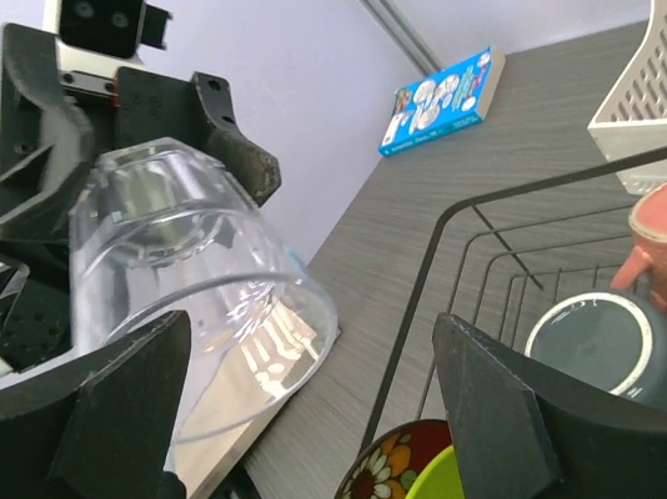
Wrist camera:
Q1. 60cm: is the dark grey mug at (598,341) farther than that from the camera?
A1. Nope

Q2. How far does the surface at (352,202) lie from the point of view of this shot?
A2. I'd say 83.3cm.

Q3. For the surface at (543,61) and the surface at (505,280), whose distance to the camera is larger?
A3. That would be the surface at (543,61).

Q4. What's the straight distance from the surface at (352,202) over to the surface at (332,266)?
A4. That's roughly 13.6cm.

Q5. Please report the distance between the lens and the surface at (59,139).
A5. The surface at (59,139) sits about 17.6cm away.

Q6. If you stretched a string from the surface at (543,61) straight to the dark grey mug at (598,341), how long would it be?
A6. My estimate is 51.5cm.

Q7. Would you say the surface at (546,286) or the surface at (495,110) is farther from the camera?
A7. Farther: the surface at (495,110)

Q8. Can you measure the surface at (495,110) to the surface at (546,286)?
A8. It's about 32.1cm.

